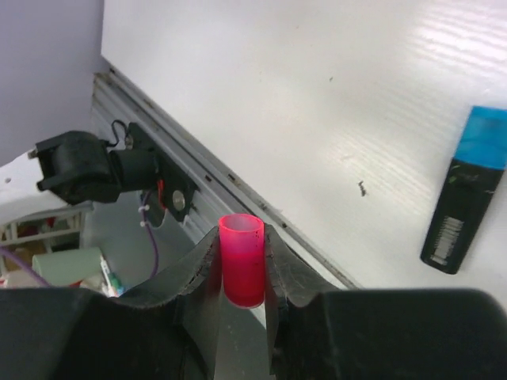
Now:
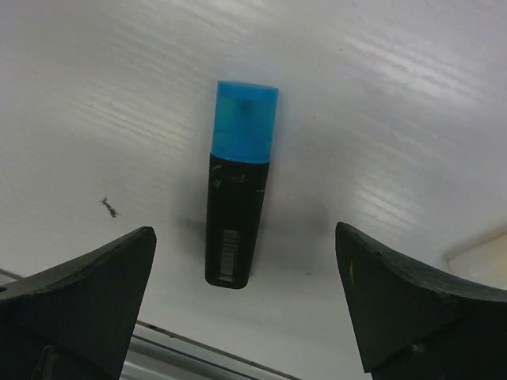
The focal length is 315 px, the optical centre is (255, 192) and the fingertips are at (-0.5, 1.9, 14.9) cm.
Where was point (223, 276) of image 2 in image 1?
[435, 257]
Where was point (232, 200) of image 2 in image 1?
[462, 194]
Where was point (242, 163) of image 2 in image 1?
[478, 166]
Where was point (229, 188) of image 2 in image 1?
[461, 184]
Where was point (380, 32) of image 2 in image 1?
out of view
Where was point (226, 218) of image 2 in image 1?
[452, 208]
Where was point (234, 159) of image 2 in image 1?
[472, 162]
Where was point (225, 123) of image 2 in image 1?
[472, 135]
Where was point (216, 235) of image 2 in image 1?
[440, 221]
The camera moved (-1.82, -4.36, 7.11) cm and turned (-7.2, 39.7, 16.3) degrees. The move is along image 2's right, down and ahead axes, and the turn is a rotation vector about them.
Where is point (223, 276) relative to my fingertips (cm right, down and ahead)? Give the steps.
Match in image 1: (435, 257)
Lens distortion: small
Corrected for the turn = (435, 257) rotated by (7.2, -39.7, -16.3) degrees = (205, 194)
Shift in y = 194 - 276 = -82 px
Pixels from centre = 194 - 192 = 2 px
Depth = (focal length * move down - pixels from centre * move ahead) / shift = (315 * (-4.36) - 2 * 7.11) / (-82) = (-1373.4 - 14.22) / (-82) = -1387.62 / (-82) = 16.9 cm
Right of the camera = (x - centre x) * depth / focal length = (223 - 255) * 16.9 / 315 = -1.7 cm
Down from the camera = (y - centre y) * depth / focal length = (276 - 192) * 16.9 / 315 = 4.5 cm
From the fingertips = (right, down, depth) - fingertips = (-1.7, 4.5, 16.9) - (-0.5, 1.9, 14.9) = (-1.2, 2.6, 2.0) cm
Between the fingers? no
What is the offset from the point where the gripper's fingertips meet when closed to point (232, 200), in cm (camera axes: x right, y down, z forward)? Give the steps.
Match in image 1: (462, 194)
Lens distortion: small
Corrected for the turn = (462, 194) rotated by (7.2, -39.7, -16.3) degrees = (211, 135)
Shift in y = 135 - 200 = -65 px
Pixels from centre = 135 - 192 = -57 px
Depth = (focal length * move down - pixels from centre * move ahead) / shift = (315 * (-4.36) - (-57) * 7.11) / (-65) = (-1373.4 - (-405.27)) / (-65) = -968.13 / (-65) = 14.9 cm
Right of the camera = (x - centre x) * depth / focal length = (232 - 255) * 14.9 / 315 = -1.1 cm
Down from the camera = (y - centre y) * depth / focal length = (200 - 192) * 14.9 / 315 = 0.4 cm
From the fingertips = (right, down, depth) - fingertips = (-1.1, 0.4, 14.9) - (-0.5, 1.9, 14.9) = (-0.6, -1.5, 0.0) cm
Between the fingers? maybe
